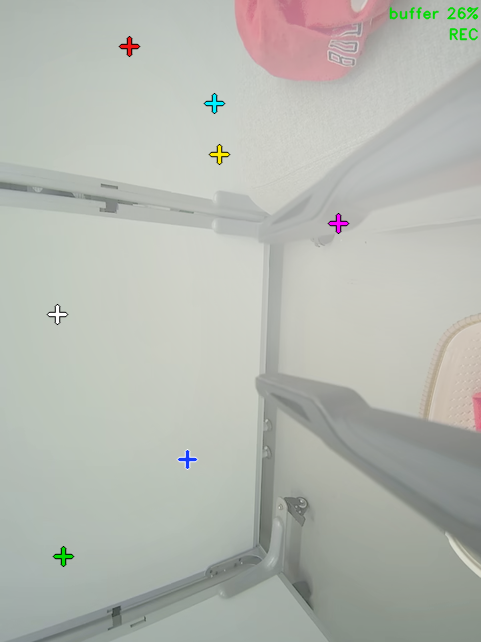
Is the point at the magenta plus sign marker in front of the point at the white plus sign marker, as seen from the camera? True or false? true
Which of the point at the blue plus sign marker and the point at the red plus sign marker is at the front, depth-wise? point at the red plus sign marker
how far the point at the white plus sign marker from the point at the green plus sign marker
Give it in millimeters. 558
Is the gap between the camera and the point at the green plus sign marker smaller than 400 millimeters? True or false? false
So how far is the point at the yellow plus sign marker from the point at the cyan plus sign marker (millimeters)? 118
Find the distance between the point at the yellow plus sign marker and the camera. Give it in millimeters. 814
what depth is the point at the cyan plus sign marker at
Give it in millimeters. 792
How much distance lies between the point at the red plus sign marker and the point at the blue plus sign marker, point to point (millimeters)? 977
